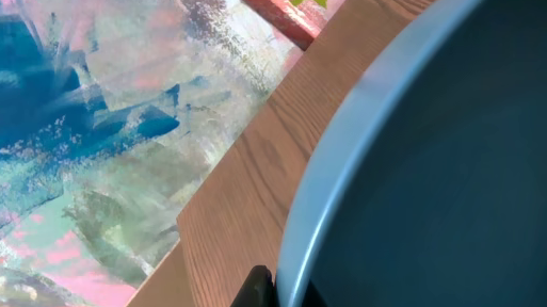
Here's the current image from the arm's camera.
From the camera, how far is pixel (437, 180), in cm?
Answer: 11.4 cm
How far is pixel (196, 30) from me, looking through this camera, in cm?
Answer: 44.4 cm
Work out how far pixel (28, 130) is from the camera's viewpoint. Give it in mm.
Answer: 444 mm
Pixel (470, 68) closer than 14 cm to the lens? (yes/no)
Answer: yes
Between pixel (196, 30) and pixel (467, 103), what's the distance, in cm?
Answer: 39.9 cm
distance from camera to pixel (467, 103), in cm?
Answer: 10.4 cm
